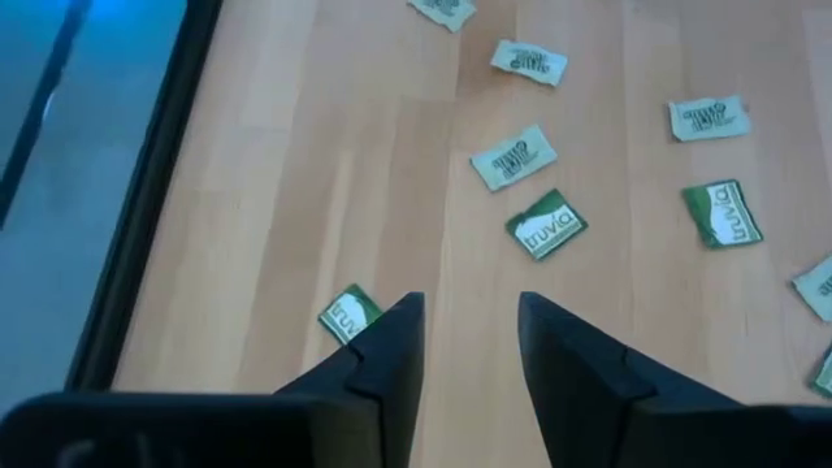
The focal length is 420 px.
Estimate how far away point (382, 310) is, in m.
0.313
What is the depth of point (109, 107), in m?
1.433
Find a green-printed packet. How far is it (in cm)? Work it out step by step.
Location: (550, 222)
Opposite edges: (520, 243), (570, 208)
Span in the image = sqrt((570 - 520)**2 + (243 - 208)**2) = 61 px
Physical span ~ 4.7 cm
Depth = focal length * physical span / span in the image = 420 * 4.7 / 61 = 32.4 cm
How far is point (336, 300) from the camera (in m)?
0.318
